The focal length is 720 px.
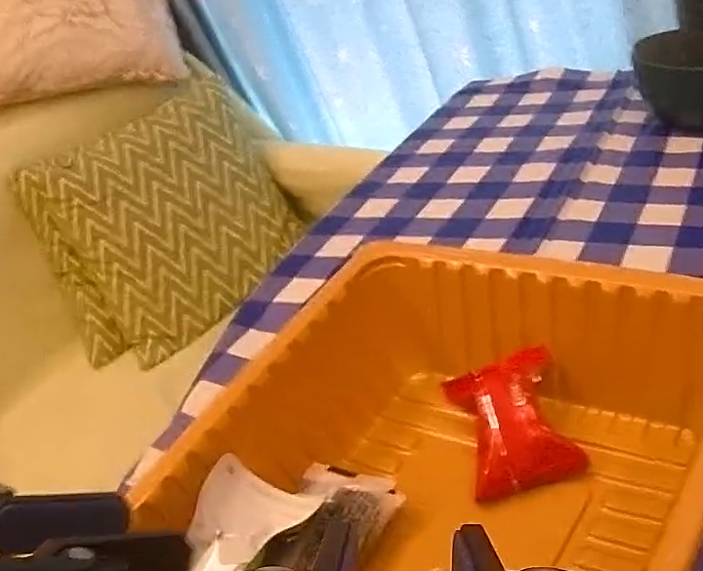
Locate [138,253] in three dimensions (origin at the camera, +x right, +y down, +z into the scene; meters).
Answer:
(-0.340, -0.056, 1.133)

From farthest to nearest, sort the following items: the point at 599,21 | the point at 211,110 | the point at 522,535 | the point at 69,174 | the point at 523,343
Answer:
the point at 211,110, the point at 69,174, the point at 599,21, the point at 523,343, the point at 522,535

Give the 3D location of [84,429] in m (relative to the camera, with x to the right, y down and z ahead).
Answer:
(-0.410, 0.212, 1.049)

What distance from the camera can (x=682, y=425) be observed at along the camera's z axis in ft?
0.97

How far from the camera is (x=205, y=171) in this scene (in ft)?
3.92

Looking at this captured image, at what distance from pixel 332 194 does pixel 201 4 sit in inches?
19.99

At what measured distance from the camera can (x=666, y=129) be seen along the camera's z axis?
0.54 meters

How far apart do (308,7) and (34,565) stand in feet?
3.91

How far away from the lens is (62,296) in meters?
1.23

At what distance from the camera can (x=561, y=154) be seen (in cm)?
54.7

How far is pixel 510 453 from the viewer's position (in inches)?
11.57

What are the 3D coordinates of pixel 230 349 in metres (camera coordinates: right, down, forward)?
(-0.077, 0.040, 0.459)

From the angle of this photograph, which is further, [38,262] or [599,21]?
[38,262]

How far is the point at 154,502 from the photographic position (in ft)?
0.93

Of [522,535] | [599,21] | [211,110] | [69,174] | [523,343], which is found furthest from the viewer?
[211,110]

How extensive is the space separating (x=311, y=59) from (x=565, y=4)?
532 millimetres

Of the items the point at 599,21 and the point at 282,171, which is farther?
the point at 282,171

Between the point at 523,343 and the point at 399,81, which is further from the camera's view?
the point at 399,81

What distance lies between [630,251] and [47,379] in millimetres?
1070

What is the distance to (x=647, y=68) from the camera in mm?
518

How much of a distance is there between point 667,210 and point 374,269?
0.675ft

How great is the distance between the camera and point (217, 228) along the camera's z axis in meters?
1.19

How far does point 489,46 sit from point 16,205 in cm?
80.3
